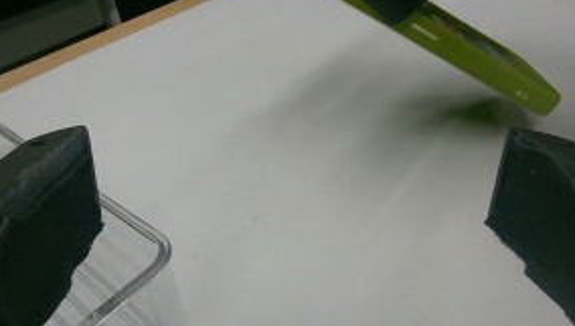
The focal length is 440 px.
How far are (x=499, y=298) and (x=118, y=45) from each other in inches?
16.67

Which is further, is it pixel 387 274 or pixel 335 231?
pixel 335 231

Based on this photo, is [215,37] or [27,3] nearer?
[215,37]

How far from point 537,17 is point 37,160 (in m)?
0.473

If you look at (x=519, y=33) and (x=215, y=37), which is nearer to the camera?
(x=519, y=33)

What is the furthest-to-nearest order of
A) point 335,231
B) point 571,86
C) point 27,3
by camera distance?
point 27,3 > point 571,86 > point 335,231

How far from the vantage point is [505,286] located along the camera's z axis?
0.640ft

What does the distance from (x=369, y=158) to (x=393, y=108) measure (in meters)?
0.064

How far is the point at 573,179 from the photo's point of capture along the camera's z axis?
0.249ft

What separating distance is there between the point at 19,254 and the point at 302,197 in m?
0.191

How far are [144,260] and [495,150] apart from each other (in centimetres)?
21.4

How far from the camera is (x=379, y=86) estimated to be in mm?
346

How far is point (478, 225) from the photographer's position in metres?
0.225

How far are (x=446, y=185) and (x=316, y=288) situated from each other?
10.0 centimetres

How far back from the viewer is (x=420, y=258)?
0.211m

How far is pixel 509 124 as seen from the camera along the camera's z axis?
29.3 cm

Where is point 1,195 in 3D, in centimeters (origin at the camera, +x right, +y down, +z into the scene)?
(-4.4, 0.5, 6.4)

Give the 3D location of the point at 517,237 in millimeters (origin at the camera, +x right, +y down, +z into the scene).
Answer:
(45, 15, 89)

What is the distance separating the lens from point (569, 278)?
7.8 cm

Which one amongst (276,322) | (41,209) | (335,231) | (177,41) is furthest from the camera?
(177,41)

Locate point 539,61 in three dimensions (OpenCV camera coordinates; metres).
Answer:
(0.200, -0.081, 0.359)

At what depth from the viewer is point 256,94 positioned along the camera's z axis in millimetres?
351

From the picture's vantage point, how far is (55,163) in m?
0.078
